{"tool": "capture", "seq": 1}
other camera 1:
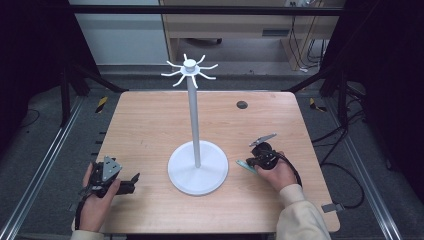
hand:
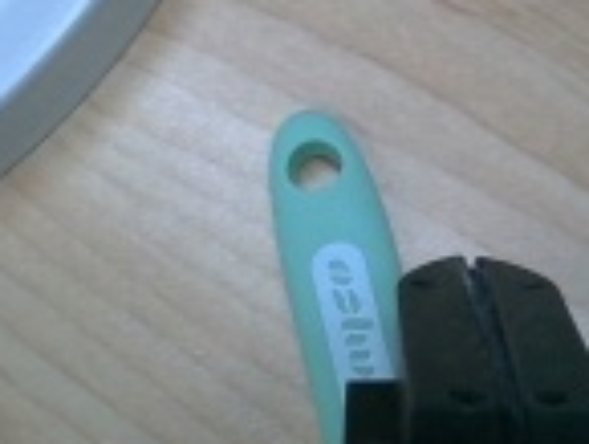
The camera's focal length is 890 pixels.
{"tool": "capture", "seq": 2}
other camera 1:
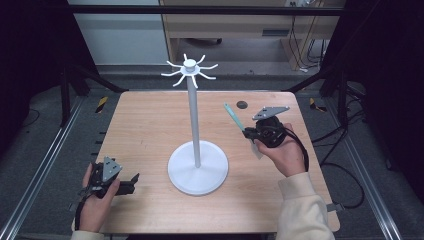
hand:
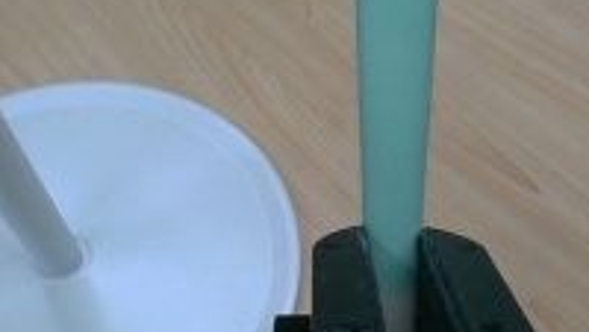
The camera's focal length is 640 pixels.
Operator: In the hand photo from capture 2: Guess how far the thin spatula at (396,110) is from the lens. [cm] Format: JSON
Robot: {"estimate_cm": 8.7}
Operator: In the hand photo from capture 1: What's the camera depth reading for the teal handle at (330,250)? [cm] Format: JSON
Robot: {"estimate_cm": 11.5}
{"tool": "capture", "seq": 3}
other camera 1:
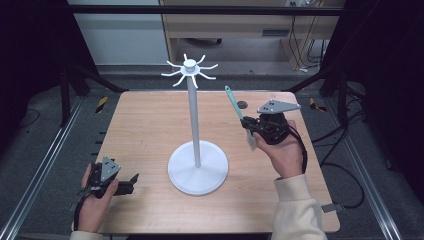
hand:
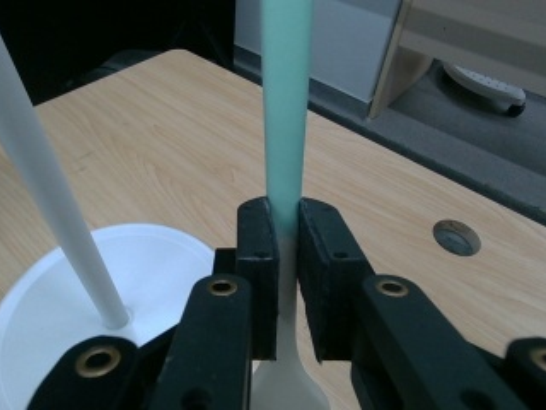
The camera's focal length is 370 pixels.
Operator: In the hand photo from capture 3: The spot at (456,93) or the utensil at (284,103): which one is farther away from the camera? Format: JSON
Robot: {"estimate": "spot at (456,93)"}
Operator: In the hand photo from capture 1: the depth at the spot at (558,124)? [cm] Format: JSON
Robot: {"estimate_cm": 12.4}
